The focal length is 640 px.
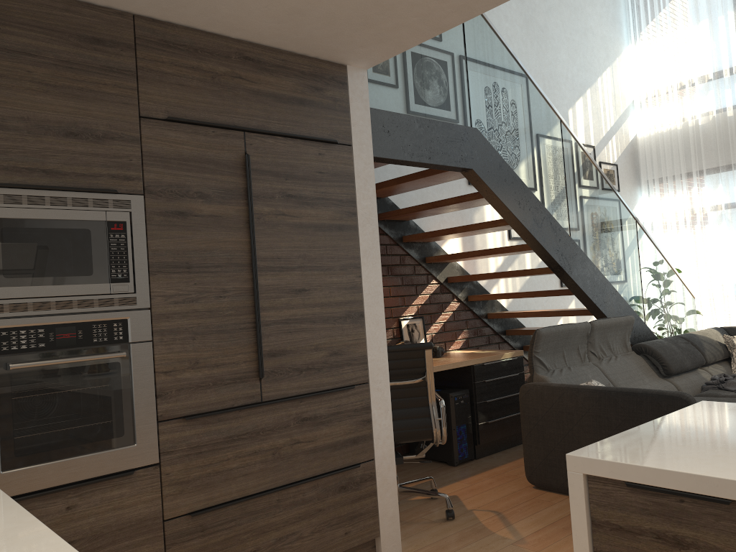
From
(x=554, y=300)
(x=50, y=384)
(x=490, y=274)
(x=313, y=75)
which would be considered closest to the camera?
(x=313, y=75)

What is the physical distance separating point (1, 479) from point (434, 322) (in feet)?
12.4

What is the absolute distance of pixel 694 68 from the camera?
24.0 ft

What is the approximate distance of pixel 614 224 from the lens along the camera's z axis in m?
5.15

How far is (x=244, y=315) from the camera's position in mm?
2640

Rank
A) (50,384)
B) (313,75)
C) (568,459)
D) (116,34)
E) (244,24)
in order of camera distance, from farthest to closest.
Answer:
(50,384), (313,75), (244,24), (116,34), (568,459)

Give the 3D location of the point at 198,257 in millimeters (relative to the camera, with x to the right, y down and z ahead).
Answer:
(-671, -73, 2526)

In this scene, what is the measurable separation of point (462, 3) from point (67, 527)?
2.41m

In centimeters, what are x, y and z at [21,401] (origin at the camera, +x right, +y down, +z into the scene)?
(-207, 75, 381)

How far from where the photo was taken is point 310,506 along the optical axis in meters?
2.79

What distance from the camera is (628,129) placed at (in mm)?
7914

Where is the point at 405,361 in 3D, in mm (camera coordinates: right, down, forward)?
(207, 471, 3497)

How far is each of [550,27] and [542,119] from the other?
2890 millimetres

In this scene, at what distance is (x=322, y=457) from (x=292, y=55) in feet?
5.97

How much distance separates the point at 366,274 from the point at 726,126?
238 inches

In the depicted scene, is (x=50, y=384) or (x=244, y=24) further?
(x=50, y=384)

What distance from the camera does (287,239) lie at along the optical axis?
111 inches

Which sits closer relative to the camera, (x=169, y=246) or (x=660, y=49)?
(x=169, y=246)

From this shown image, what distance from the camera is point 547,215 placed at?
175 inches

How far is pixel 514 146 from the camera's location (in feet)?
14.2

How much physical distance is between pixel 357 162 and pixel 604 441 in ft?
6.26

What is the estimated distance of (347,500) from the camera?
115 inches
